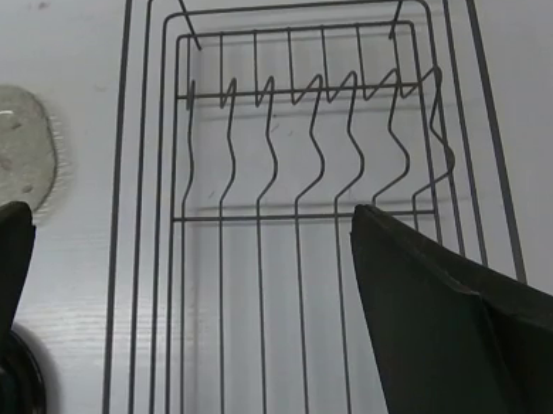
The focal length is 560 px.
Is the dish rack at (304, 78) positioned less than 0.3 meters from the arm's fingertips? Reply YES or NO.
Answer: NO.
